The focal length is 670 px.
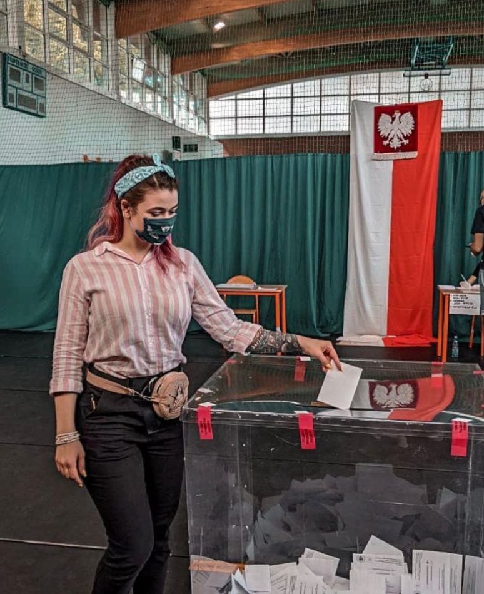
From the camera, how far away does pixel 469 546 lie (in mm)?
1694

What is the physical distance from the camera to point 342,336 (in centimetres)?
675

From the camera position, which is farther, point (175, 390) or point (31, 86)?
point (31, 86)

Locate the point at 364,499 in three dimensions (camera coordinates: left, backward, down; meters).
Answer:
(-0.35, -1.90, 0.57)

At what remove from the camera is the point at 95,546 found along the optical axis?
2.33 m

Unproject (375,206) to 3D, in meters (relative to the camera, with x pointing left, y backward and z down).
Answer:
(-1.27, -6.52, -0.85)

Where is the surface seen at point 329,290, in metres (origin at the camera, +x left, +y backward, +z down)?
(-0.90, -6.94, -0.07)

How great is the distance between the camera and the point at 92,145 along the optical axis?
37.7ft

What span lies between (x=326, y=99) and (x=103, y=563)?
50.6ft

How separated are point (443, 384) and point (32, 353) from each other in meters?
4.80

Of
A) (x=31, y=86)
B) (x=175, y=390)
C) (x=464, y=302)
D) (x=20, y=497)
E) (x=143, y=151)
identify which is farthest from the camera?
(x=143, y=151)

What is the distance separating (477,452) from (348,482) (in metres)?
0.60

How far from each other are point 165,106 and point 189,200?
7.72 m

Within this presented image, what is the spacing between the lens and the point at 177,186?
5.12 ft

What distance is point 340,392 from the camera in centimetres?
164

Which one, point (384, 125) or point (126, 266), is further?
point (384, 125)

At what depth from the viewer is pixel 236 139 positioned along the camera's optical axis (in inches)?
648

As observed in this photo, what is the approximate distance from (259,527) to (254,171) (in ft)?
18.0

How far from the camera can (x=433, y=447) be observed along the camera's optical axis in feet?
5.03

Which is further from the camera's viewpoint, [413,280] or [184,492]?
[413,280]

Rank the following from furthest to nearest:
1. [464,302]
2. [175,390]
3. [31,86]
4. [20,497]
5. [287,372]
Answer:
[31,86] > [464,302] > [20,497] > [287,372] > [175,390]

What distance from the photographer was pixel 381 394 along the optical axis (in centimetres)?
168

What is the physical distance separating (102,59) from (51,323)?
6.44 meters
